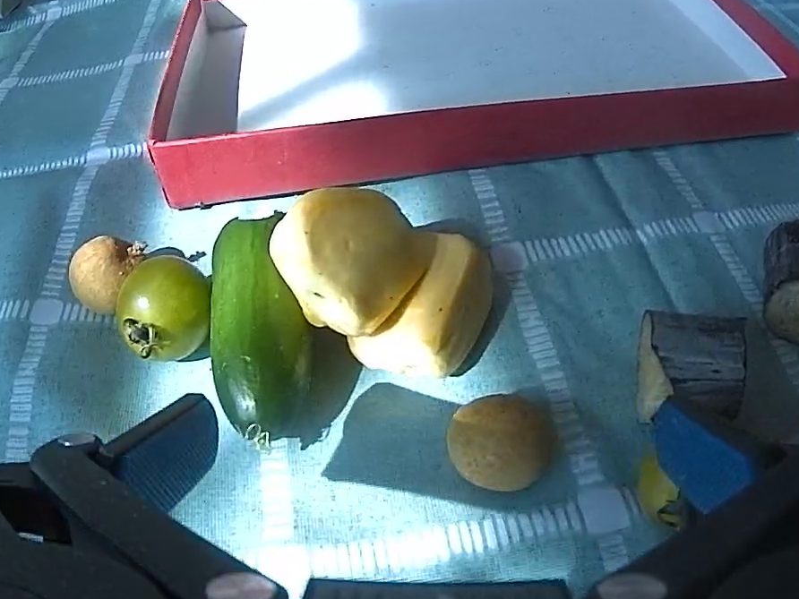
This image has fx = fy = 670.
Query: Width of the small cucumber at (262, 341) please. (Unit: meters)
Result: approx. 0.03 meters
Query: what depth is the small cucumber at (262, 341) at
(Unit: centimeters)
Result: approx. 19 centimeters
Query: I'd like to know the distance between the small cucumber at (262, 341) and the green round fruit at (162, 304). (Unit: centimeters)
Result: approx. 4 centimeters
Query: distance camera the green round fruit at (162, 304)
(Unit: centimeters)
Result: approx. 20 centimeters
